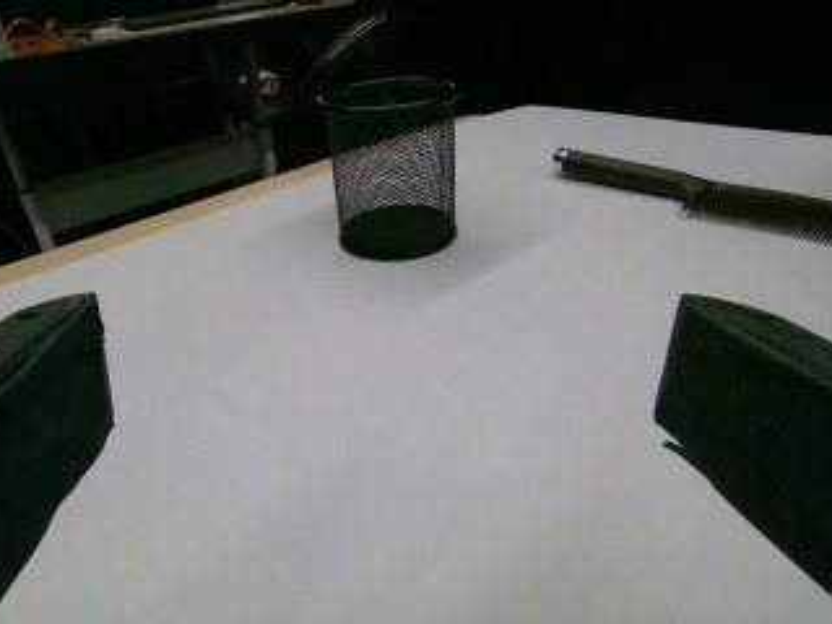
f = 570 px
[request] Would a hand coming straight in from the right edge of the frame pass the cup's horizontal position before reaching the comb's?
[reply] no
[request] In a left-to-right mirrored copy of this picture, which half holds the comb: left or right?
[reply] left
